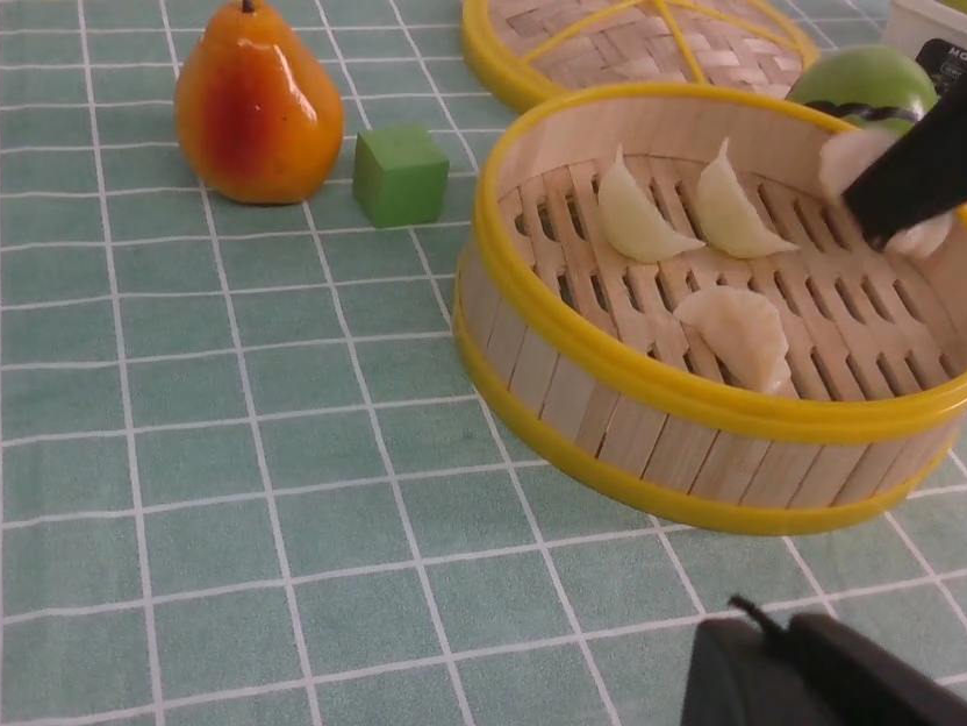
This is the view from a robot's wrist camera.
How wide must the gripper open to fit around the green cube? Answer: around 4.6 cm
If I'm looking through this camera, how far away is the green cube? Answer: around 49.1 cm
